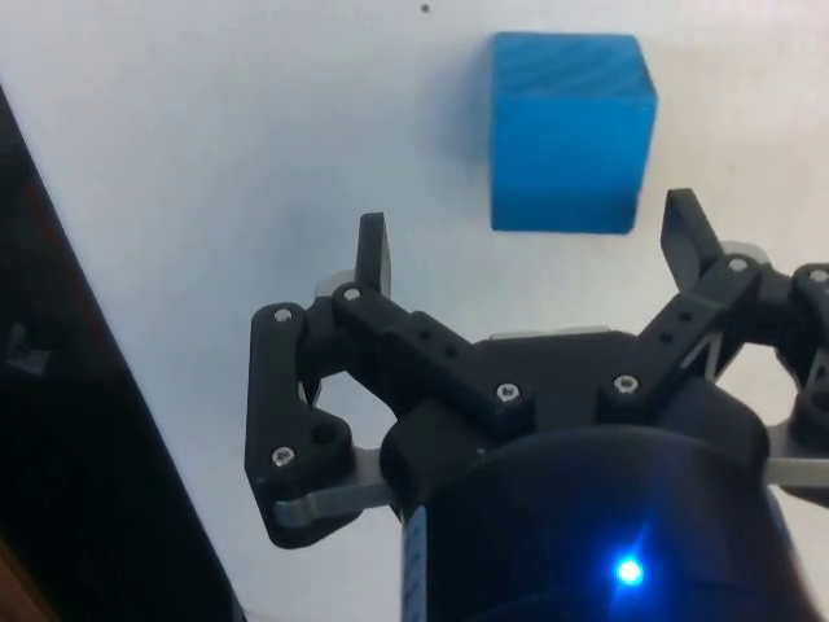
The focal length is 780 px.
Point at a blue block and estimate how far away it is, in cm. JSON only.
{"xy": [574, 96], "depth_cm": 24.0}
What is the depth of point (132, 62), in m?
0.296
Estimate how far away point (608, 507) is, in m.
0.108
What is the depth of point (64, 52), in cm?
29.6
